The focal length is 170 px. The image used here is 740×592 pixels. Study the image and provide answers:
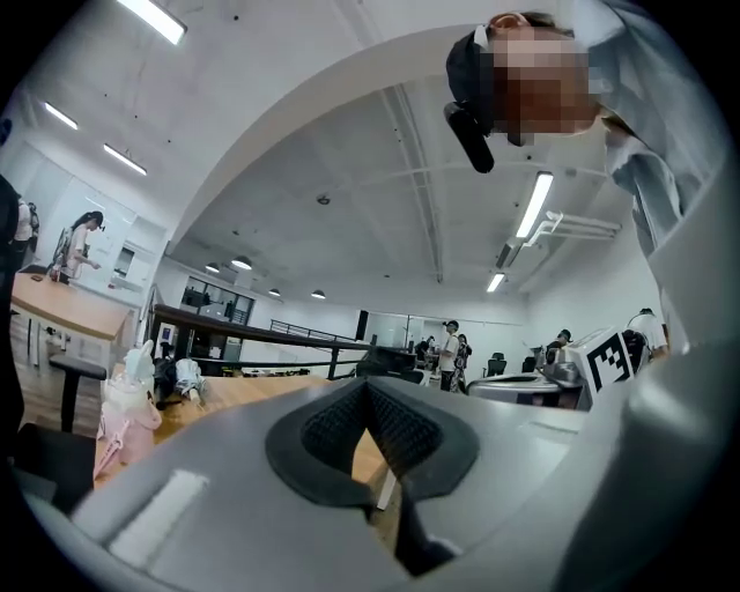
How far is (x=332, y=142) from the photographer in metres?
2.060

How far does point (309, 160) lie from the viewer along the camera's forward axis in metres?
2.363

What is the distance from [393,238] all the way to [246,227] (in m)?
4.069

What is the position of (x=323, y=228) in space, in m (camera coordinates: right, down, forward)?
(-1.021, -1.530, 4.073)

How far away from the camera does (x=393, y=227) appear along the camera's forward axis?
12.063ft

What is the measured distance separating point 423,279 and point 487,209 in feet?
10.960

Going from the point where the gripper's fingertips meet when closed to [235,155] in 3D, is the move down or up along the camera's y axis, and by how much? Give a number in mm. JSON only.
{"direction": "up", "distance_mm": 1100}

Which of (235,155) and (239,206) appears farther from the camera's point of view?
(239,206)

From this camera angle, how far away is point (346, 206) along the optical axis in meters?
3.265

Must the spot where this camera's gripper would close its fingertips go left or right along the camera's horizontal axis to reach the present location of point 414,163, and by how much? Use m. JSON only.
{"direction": "right", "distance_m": 0.689}

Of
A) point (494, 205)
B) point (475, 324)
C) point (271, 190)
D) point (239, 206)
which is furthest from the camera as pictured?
point (475, 324)

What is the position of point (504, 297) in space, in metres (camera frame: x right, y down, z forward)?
(4.504, 0.236, 4.705)

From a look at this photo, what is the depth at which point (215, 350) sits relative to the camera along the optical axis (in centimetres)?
618.3

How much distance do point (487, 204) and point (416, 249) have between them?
2.059 metres

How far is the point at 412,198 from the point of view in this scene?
2805 millimetres

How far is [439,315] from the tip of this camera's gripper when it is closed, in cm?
567.8

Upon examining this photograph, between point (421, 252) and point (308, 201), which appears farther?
point (421, 252)

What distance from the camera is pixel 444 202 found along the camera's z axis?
8.876 feet

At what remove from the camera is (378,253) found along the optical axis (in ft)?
15.882

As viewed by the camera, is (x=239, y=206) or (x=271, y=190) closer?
(x=271, y=190)

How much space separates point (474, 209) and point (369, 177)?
194.4 cm

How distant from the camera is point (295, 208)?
3.511 m

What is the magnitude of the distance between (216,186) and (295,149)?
152.3 cm

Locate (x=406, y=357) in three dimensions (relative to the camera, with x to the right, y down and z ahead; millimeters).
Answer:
(297, 482, 1173)

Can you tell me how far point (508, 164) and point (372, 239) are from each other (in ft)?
10.366

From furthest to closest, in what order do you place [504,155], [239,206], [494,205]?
[239,206] → [494,205] → [504,155]

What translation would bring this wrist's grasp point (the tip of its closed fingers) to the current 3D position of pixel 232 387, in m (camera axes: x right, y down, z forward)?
(-0.610, 0.394, 0.509)
